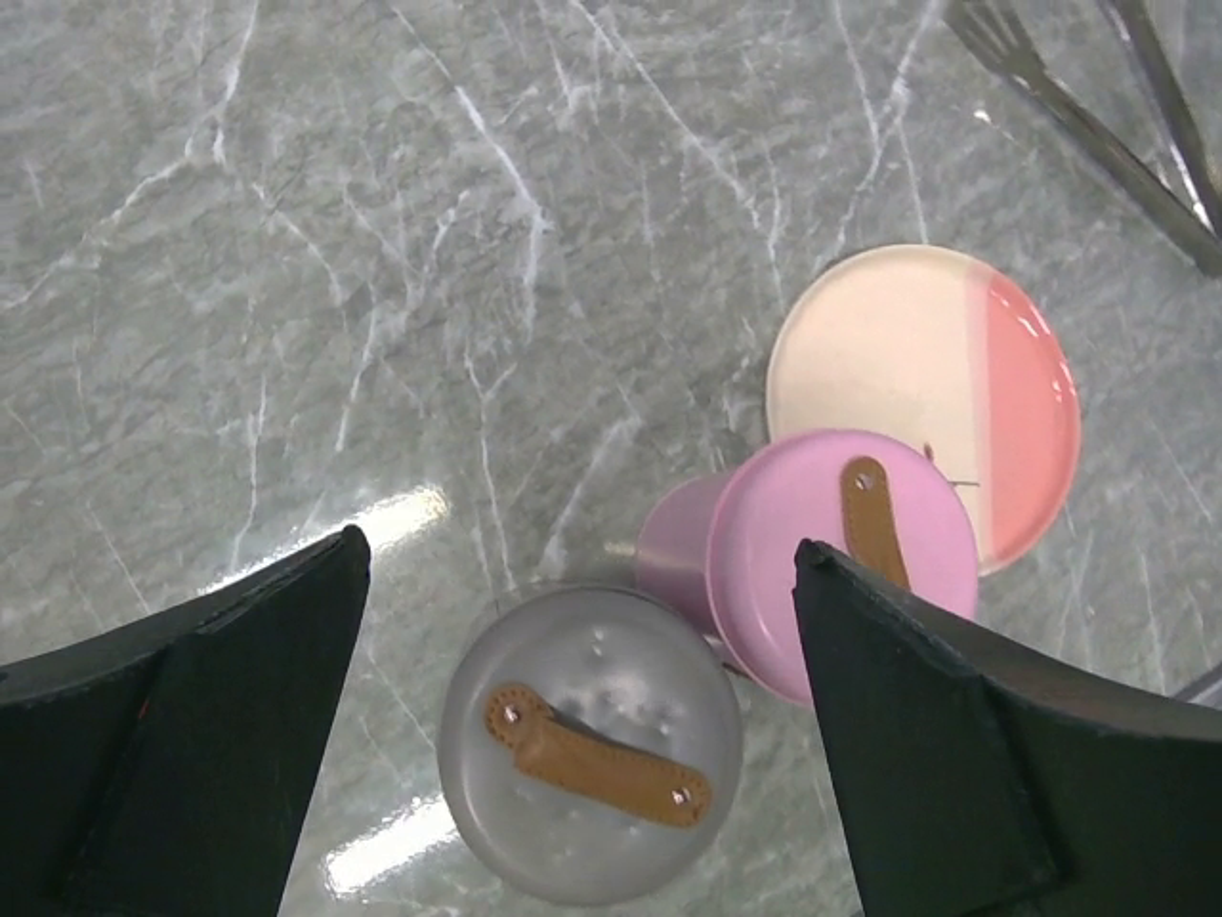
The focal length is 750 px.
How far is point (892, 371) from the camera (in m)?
0.460
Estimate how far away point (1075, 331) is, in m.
0.496
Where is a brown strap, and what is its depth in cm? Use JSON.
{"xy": [642, 784], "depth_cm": 24.3}
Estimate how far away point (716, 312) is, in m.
0.454
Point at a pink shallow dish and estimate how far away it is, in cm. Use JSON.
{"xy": [913, 344], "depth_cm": 46.5}
